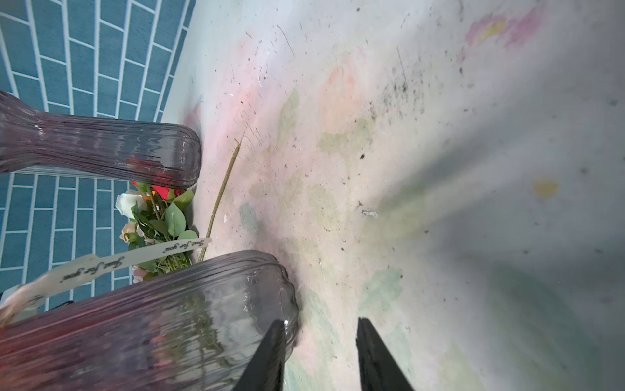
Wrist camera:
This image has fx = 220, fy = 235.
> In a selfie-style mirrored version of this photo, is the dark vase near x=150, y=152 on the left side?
no
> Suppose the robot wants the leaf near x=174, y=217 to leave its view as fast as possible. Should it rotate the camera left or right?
right
